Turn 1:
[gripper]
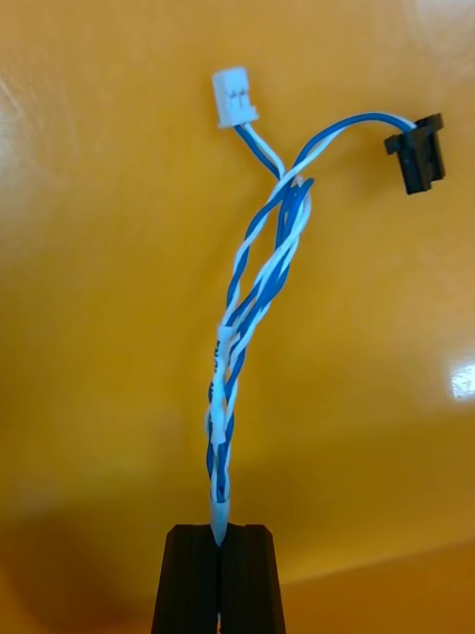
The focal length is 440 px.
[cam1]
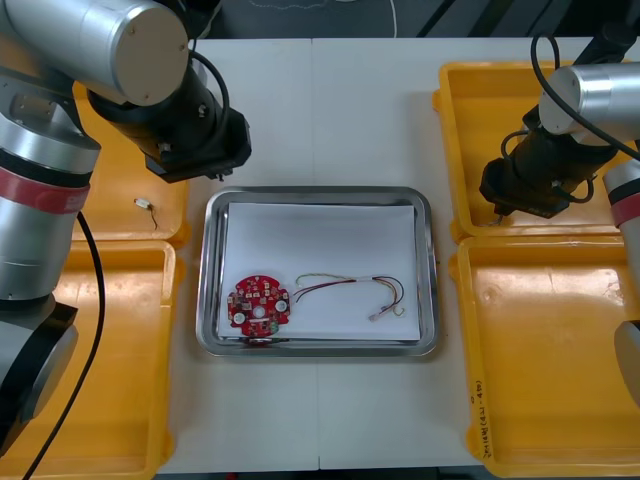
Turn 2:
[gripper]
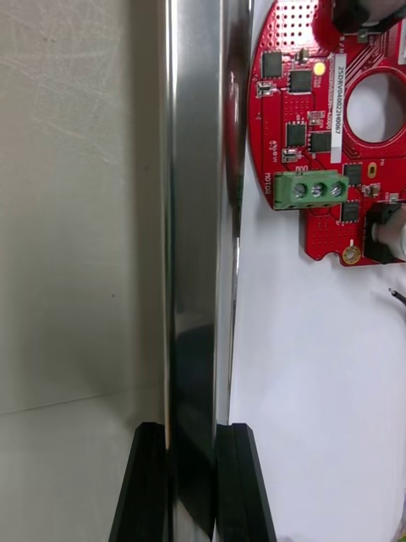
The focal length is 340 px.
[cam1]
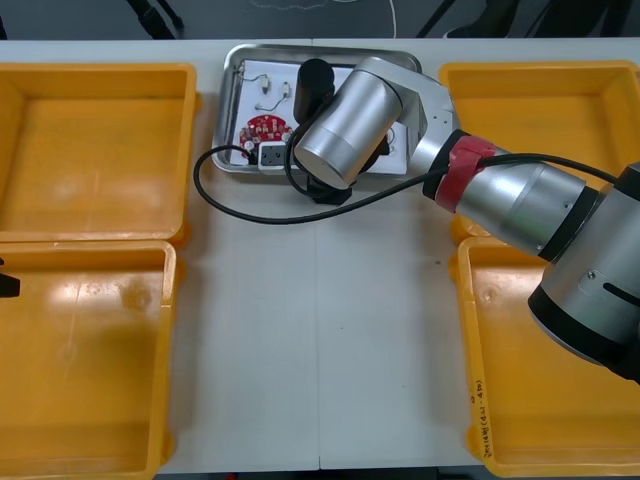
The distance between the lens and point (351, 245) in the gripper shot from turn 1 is 9cm.
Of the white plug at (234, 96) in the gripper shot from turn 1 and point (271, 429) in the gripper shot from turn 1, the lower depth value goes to the white plug at (234, 96) in the gripper shot from turn 1.
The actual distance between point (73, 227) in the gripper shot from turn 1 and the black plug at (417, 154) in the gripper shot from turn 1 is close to 6cm.
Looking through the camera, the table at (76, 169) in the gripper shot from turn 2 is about 9cm away.
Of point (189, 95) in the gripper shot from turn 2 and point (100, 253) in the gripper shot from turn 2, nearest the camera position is point (189, 95) in the gripper shot from turn 2.
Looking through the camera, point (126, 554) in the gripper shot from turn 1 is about 12cm away.
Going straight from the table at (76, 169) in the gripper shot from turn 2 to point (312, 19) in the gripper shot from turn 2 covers 7cm.
